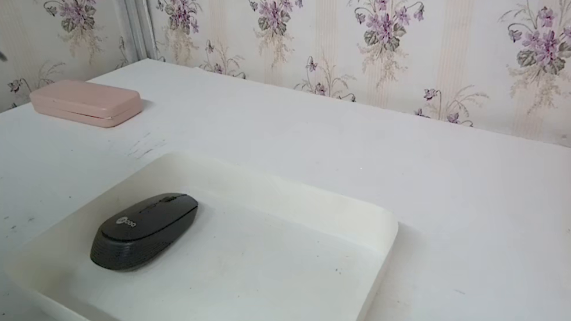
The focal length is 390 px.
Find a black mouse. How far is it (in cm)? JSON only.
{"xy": [142, 230], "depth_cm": 34.7}
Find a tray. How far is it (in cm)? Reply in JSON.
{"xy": [259, 293], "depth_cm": 32.2}
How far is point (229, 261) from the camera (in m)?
0.352
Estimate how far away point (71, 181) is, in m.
0.460
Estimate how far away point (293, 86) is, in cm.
73.6
